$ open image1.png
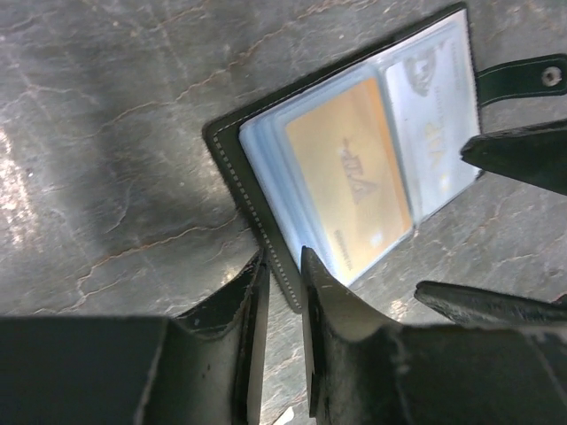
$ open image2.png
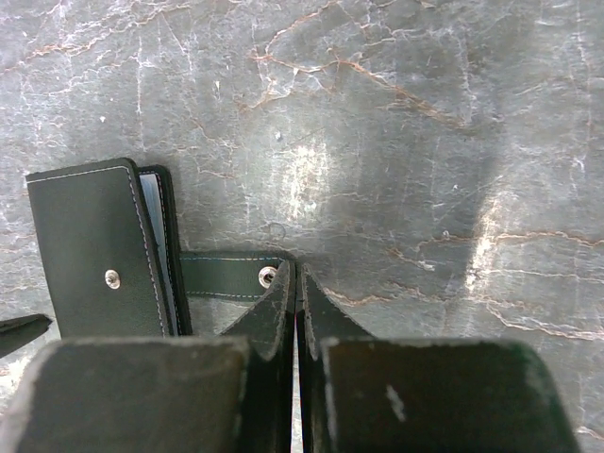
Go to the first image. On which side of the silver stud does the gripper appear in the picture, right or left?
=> Left
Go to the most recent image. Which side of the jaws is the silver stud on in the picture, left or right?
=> Left
